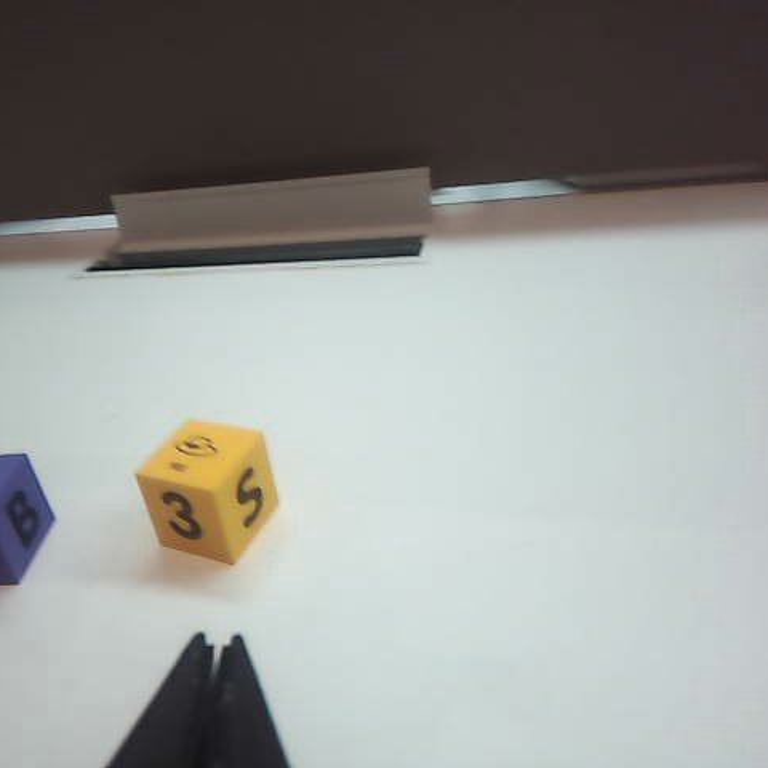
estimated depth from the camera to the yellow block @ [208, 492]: 35.2 cm.
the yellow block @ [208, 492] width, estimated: 7.8 cm.
